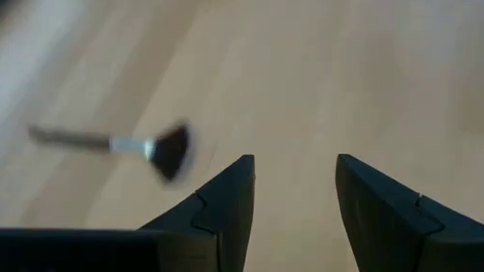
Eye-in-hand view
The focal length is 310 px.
For the fingertips to be even with the brush, the arm must advance 5.0 inches.
Relative to the jaws, the side-to-side position of the brush is 3.4 inches left.
